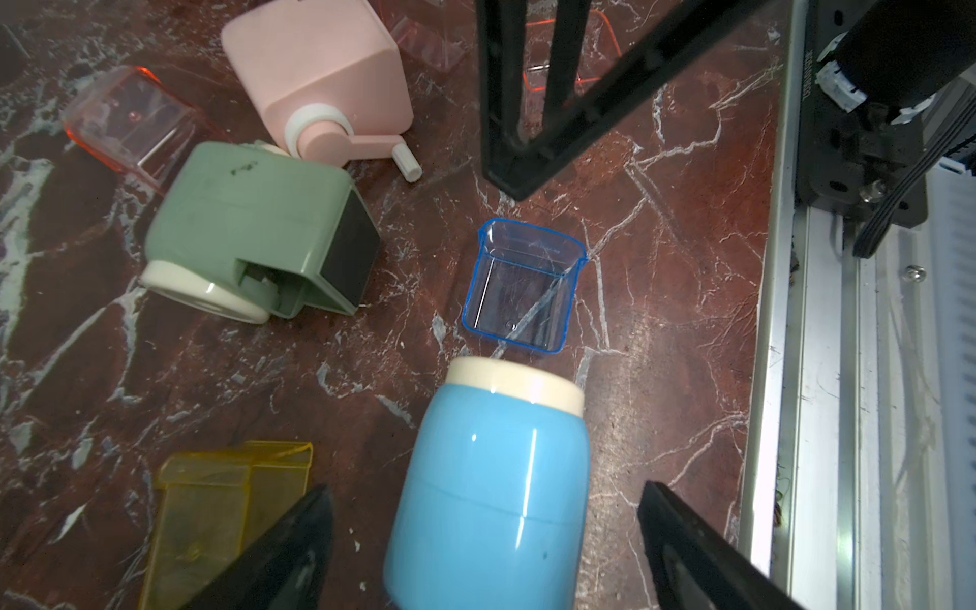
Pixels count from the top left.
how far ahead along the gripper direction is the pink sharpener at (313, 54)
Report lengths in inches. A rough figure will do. about 6 in
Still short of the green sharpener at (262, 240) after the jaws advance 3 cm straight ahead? yes
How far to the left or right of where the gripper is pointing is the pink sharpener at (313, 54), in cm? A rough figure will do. left: 9 cm
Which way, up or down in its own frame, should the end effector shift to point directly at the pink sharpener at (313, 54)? up
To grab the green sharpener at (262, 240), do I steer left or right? left
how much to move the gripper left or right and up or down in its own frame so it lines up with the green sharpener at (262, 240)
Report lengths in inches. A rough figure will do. left: 4 in, up: 2 in
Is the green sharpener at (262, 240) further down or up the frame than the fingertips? up
